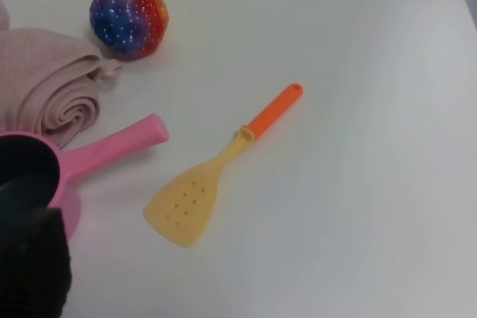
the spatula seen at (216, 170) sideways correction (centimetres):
left 4.1
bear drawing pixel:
Bear drawing not visible
